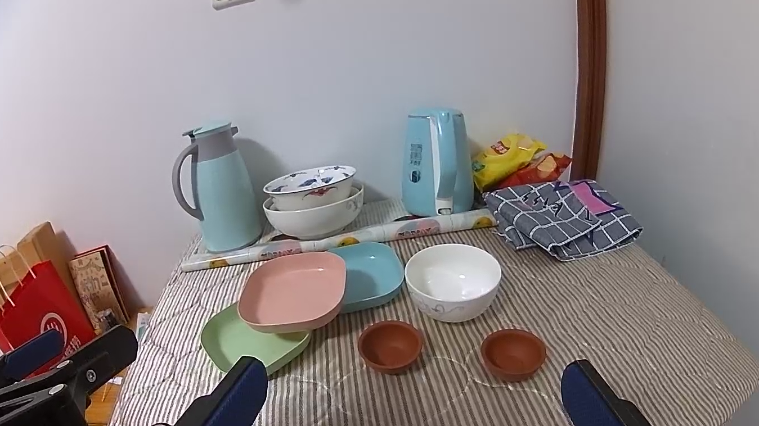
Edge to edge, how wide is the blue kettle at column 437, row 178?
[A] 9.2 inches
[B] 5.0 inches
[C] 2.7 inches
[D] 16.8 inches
B
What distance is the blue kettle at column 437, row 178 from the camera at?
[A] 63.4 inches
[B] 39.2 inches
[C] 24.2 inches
C
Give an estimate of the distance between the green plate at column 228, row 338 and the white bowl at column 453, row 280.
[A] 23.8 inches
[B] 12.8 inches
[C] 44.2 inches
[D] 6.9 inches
B
